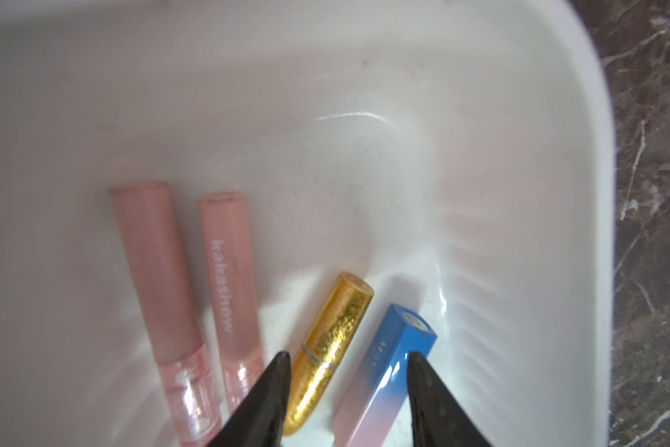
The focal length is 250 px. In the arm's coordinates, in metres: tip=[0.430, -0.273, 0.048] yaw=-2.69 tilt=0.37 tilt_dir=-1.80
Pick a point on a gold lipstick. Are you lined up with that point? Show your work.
Gold lipstick: at (343, 309)
Going straight down, the gripper lands at: (343, 344)
Gap right in the picture ≈ 0.001 m
Gap up in the picture ≈ 0.015 m
Picture right, in the arm's axes = (cos(yaw), sin(yaw)) = (cos(-2.69), sin(-2.69)) = (-0.900, -0.436)
Picture up, in the arm's axes = (-sin(yaw), cos(yaw)) = (0.436, -0.900)
Move = gap right × picture right + gap up × picture up = 0.001 × (-0.900, -0.436) + 0.015 × (0.436, -0.900) = (0.006, -0.014) m
Goal = tip + move = (0.430, -0.273) + (0.006, -0.014) = (0.436, -0.287) m
Length of the move = √(0.006² + (-0.014)²) = 0.015 m
Lined up (within 0.02 m)? 0.015 < 0.02, so yes
